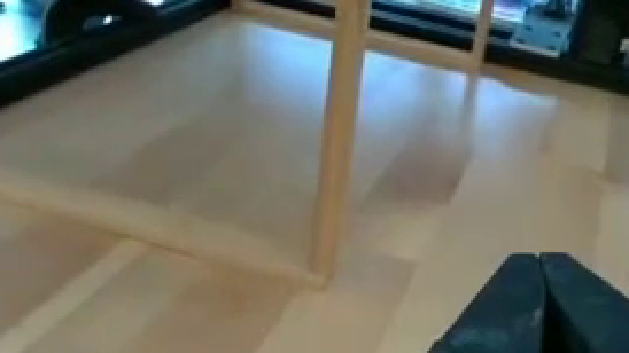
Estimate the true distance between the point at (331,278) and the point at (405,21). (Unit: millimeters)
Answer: 399
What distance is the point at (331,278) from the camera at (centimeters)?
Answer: 36.5
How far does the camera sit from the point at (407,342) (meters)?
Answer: 0.326
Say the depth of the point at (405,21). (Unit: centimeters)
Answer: 70.3
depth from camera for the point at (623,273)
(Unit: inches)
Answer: 15.0
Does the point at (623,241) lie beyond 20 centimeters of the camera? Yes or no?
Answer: yes
